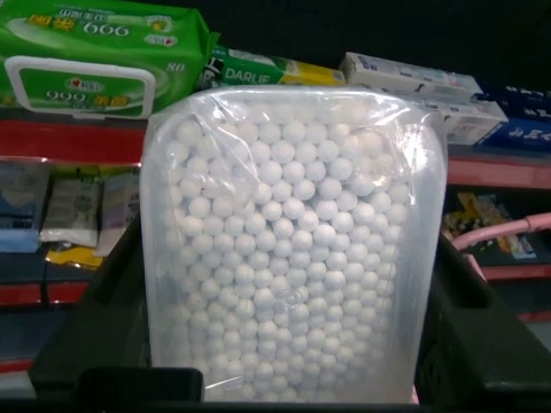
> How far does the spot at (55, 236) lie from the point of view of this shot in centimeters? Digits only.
64.8
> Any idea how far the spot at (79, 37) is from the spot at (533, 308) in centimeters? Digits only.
163.1
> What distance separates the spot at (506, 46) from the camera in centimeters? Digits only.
76.7
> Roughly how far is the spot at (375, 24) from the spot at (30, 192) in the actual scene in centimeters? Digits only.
68.3
